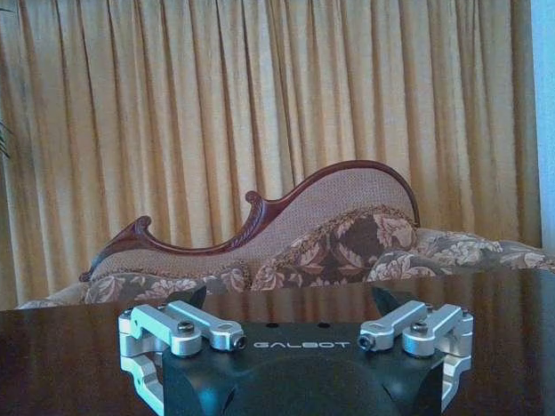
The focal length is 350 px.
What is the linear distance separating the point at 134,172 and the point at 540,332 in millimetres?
2272

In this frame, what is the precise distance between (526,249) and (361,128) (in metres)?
1.41

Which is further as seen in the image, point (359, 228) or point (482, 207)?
point (482, 207)

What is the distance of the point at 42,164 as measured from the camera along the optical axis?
2.22 m

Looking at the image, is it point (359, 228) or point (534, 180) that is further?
point (534, 180)

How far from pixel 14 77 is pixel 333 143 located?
209.0cm

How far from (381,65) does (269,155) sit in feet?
3.05

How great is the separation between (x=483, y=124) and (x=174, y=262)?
2103mm

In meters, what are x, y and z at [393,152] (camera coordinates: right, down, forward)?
(0.750, -0.359, 2.259)

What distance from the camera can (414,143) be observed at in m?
2.27

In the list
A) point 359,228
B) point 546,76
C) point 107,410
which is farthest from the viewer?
point 546,76

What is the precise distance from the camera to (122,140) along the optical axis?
7.363ft

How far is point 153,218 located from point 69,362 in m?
1.96

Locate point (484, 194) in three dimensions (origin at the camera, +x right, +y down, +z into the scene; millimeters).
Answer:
(1358, -91, 2288)

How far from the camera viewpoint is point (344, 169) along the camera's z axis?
1710 millimetres

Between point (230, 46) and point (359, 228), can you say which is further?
point (230, 46)

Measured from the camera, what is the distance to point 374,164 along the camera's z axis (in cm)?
171.7

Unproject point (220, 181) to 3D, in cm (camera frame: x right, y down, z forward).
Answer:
(-36.8, -16.9, 223.8)

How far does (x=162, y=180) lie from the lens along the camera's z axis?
2.25 metres

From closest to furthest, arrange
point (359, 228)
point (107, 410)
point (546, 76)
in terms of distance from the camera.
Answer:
point (107, 410) → point (359, 228) → point (546, 76)

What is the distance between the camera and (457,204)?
7.401 ft

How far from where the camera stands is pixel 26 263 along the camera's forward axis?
87.45 inches

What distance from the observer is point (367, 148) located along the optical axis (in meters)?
2.26
